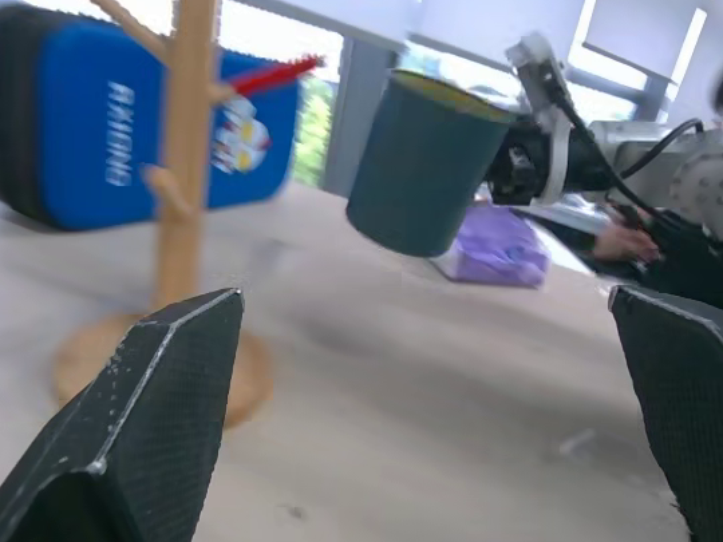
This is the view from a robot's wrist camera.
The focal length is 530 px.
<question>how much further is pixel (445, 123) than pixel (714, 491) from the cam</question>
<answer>9.5 inches</answer>
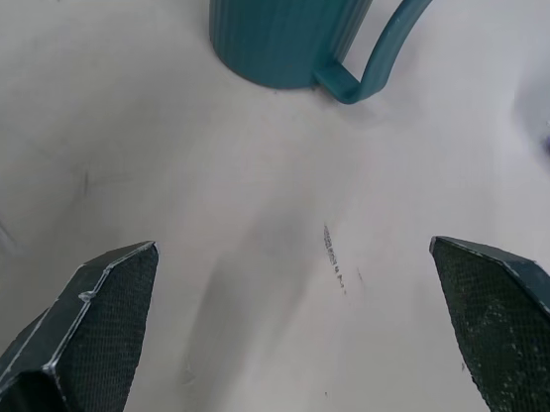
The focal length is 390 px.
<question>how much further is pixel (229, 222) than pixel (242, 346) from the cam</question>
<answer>0.8 inches</answer>
